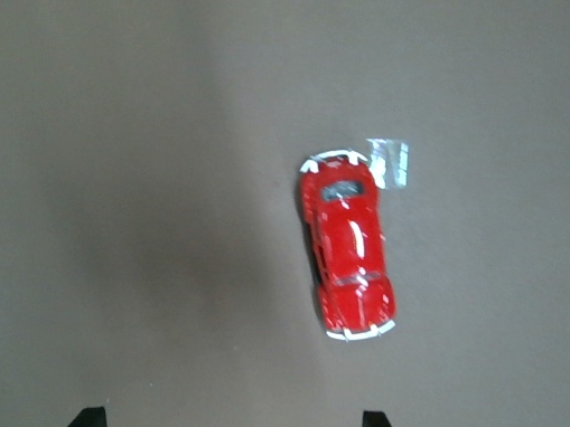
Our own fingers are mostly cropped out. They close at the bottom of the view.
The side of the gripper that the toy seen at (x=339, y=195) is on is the right.
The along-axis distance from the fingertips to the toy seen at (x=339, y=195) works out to 10.5 cm.
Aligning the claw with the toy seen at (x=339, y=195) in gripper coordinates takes 5.5 cm right and 9.0 cm up.
